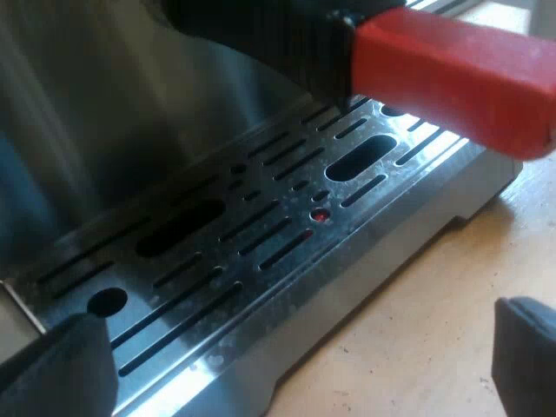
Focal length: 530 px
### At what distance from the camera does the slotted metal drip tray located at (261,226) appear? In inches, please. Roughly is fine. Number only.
11

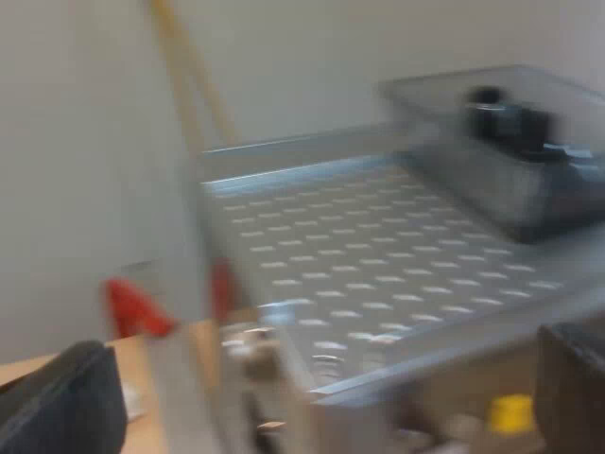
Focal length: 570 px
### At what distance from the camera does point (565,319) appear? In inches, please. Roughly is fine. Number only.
11

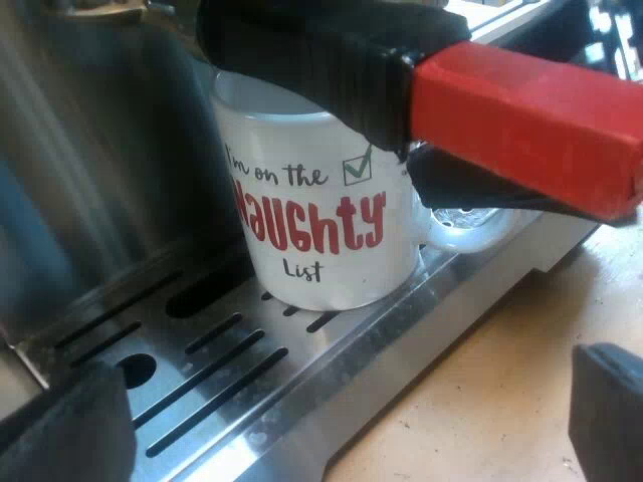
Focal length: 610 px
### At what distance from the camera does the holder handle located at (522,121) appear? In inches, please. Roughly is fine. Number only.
4

